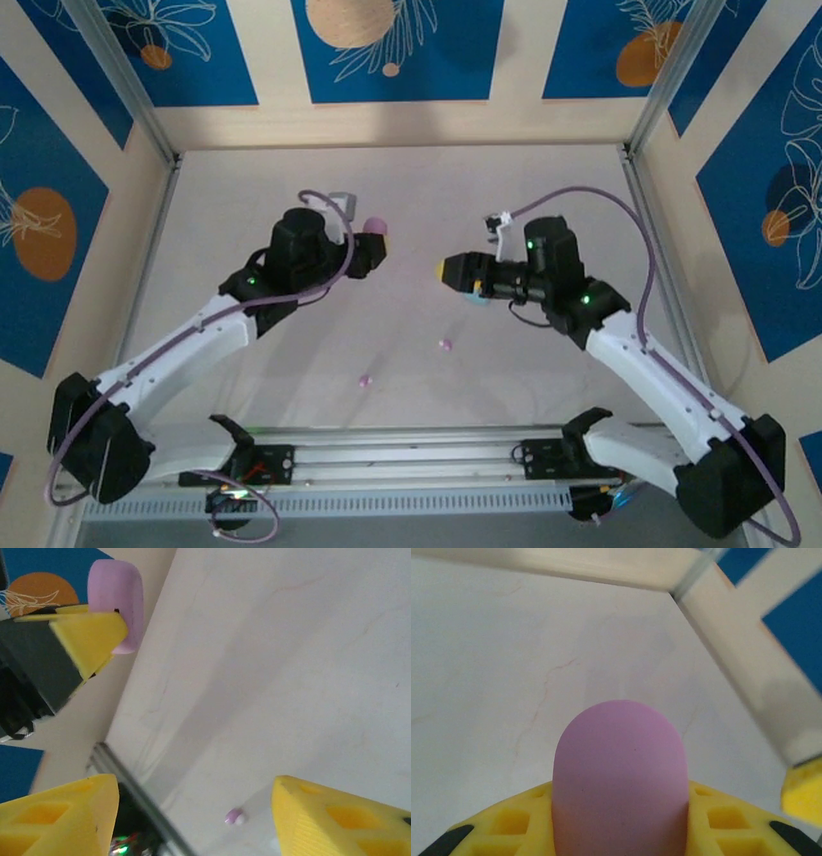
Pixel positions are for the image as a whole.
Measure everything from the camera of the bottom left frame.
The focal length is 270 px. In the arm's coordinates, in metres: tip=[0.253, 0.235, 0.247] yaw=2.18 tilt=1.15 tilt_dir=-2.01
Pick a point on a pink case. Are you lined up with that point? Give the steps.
Pink case: at (118, 602)
Going straight down, the gripper lands at: (394, 807)
Gap right in the picture: about -0.047 m
Gap up in the picture: about 0.106 m
Picture right, in the arm's axes = (cos(yaw), sin(yaw)) = (cos(2.18), sin(2.18)) = (-0.572, 0.820)
Picture up, in the arm's axes = (-sin(yaw), cos(yaw)) = (-0.820, -0.572)
Move = gap right * picture right + gap up * picture up = -0.047 * (-0.572, 0.820) + 0.106 * (-0.820, -0.572) = (-0.060, -0.099) m
Goal = tip + move = (0.253, 0.235) + (-0.060, -0.099) = (0.193, 0.136) m
Distance to move = sqrt((-0.060)^2 + (-0.099)^2) = 0.116 m
Lined up (within 0.02 m)? 0.116 >= 0.02, so no
